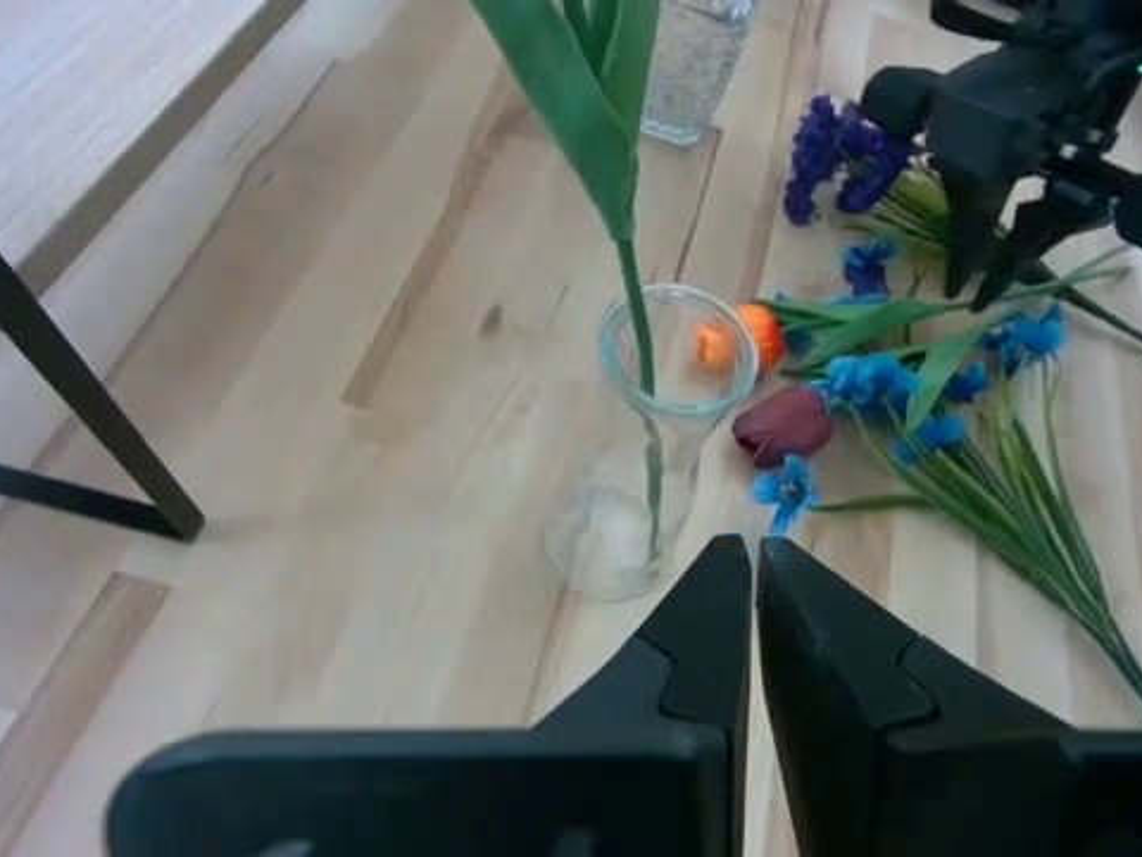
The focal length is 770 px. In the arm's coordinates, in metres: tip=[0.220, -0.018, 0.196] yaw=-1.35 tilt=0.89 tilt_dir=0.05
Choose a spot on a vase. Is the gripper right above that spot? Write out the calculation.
Vase: pixel (622, 508)
Where the gripper would land: (597, 760)
Gap right in the picture ≈ 0.004 m
Gap up in the picture ≈ 0.100 m
Picture right, in the arm's axes = (cos(yaw), sin(yaw)) = (cos(-1.35), sin(-1.35)) = (0.219, -0.976)
Picture up, in the arm's axes = (-sin(yaw), cos(yaw)) = (0.976, 0.219)
Move = gap right × picture right + gap up × picture up = 0.004 × (0.219, -0.976) + 0.100 × (0.976, 0.219) = (0.098, 0.018) m
New position = tip + move = (0.220, -0.018) + (0.098, 0.018) = (0.318, 0.000) m
Distance to move = √(0.098² + 0.018²) = 0.100 m
Lined up (within 0.02 m)? 0.100 ≥ 0.02, so no
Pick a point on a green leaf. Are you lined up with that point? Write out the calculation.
Green leaf: pixel (950, 348)
Where the gripper would land: (597, 760)
Gap right in the picture ≈ 0.151 m
Gap up in the picture ≈ 0.179 m
Picture right, in the arm's axes = (cos(yaw), sin(yaw)) = (cos(-1.35), sin(-1.35)) = (0.219, -0.976)
Picture up, in the arm's axes = (-sin(yaw), cos(yaw)) = (0.976, 0.219)
Move = gap right × picture right + gap up × picture up = 0.151 × (0.219, -0.976) + 0.179 × (0.976, 0.219) = (0.208, -0.108) m
New position = tip + move = (0.220, -0.018) + (0.208, -0.108) = (0.428, -0.126) m
Distance to move = √(0.208² + (-0.108)²) = 0.234 m
Lined up (within 0.02 m)? 0.234 ≥ 0.02, so no
